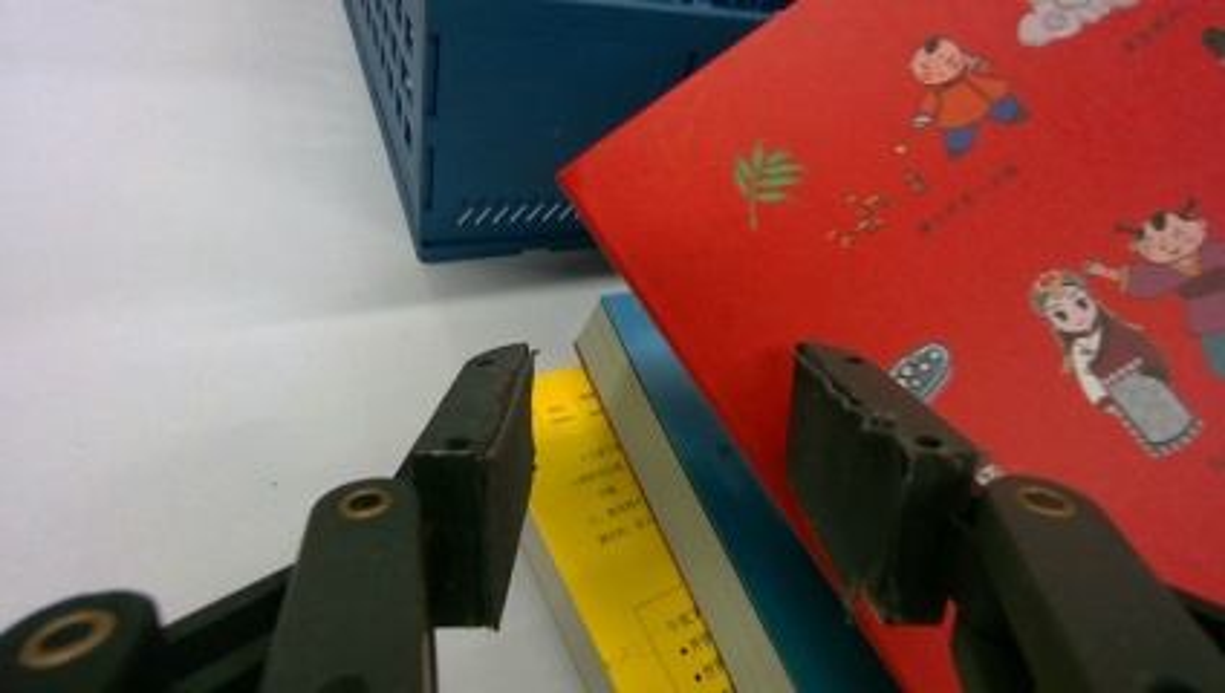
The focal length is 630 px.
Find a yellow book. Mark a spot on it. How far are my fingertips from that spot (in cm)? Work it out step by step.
Where the fingertips would meet: at (668, 383), depth ≈ 11.2 cm
Yellow book: at (631, 625), depth ≈ 14.5 cm
Ahead = object depth - fingertip depth = 14.5 - 11.2 = 3.3 cm
Right of the fingertips ≈ -0.5 cm
Down from the fingertips ≈ 5.8 cm
Distance = sqrt(ahead^2 + right^2 + down^2) = sqrt(3.3^2 + (-0.5)^2 + 5.8^2) = 6.7 cm
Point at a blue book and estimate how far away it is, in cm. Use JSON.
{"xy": [790, 642], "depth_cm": 13.5}
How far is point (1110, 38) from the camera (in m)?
0.123
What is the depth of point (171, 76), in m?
0.258
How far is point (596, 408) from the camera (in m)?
0.182
